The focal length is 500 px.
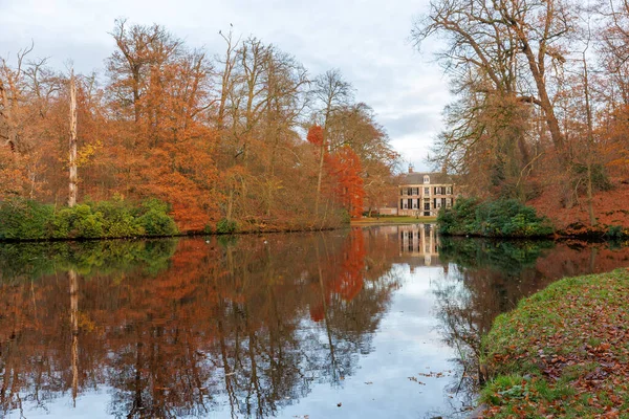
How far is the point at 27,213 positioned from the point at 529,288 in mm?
25899

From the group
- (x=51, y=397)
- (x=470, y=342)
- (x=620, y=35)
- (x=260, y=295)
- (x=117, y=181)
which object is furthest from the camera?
(x=117, y=181)

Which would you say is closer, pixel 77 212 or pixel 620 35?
pixel 620 35

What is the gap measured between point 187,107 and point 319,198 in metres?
12.6

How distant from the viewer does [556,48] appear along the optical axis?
72.4ft

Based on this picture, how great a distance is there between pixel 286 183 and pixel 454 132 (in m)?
15.9

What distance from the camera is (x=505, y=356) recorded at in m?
5.71

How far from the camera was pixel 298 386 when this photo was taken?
5598 mm

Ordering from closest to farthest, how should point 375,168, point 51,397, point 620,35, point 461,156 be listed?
point 51,397 → point 620,35 → point 461,156 → point 375,168

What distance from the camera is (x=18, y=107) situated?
26.5 m

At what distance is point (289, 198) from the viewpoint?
3616 centimetres

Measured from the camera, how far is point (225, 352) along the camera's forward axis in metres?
6.71

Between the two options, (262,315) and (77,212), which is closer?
(262,315)

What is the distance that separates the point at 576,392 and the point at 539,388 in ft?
0.98

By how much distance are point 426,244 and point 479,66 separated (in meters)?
9.28

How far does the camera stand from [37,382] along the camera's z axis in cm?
565

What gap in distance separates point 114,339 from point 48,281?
6980 millimetres

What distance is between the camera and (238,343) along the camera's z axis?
715 cm

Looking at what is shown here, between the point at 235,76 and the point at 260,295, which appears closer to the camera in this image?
the point at 260,295

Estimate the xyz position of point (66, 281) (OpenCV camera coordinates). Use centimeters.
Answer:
(-652, 189, 1310)

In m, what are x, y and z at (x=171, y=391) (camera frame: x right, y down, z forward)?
(-1.54, 1.96, 5.37)

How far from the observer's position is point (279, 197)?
3569 cm

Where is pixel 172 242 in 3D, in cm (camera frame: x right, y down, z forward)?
(-756, 176, 2648)
